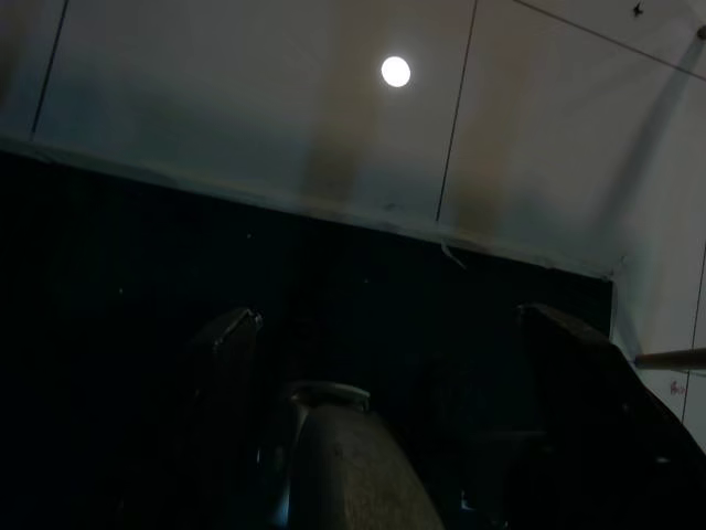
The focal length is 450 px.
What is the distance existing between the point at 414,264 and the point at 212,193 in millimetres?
321

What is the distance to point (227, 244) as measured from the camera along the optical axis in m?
0.643

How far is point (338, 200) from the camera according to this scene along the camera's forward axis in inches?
27.02

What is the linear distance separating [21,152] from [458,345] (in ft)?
2.211

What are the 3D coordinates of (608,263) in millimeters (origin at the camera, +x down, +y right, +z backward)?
(-5, 451, -814)

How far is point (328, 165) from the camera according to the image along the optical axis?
26.91 inches

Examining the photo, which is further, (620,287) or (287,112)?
(620,287)

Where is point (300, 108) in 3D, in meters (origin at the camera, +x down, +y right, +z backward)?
(-0.235, -0.087, -0.674)

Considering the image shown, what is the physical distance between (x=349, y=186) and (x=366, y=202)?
0.037 metres

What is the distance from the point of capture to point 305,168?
2.211 feet

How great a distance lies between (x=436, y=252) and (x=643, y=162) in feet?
1.490

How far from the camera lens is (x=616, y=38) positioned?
2.707 ft

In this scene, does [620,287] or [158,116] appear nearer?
[158,116]

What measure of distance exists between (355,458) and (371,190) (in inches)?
20.46

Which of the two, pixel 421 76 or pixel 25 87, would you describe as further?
pixel 421 76

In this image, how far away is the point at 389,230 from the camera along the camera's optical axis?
27.83 inches

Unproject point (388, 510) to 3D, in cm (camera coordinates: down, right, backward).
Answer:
(10.5, 1.3, -19.3)

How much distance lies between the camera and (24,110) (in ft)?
1.916

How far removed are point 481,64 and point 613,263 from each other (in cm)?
42.5

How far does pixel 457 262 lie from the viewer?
0.735 metres

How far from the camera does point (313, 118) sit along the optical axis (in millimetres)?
679
